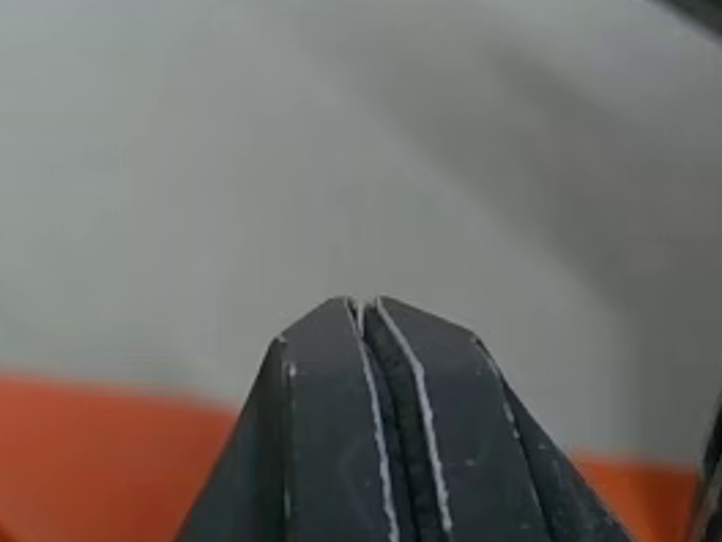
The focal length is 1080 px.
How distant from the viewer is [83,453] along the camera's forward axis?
12.0 centimetres

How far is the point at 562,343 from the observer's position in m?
0.152

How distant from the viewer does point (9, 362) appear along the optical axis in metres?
0.126

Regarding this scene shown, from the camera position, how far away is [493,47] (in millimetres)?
204

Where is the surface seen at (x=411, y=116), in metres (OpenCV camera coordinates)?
(0.008, -0.026, 0.183)

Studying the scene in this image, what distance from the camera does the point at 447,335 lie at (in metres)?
0.084

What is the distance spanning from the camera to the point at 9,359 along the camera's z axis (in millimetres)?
126

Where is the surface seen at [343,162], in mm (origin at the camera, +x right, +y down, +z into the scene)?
(-3, -17, 170)

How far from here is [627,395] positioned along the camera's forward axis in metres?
0.146

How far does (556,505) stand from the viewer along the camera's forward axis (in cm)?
7.0

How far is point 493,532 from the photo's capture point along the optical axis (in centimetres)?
6.5

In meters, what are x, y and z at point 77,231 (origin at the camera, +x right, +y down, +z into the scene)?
(-0.039, -0.005, 0.144)
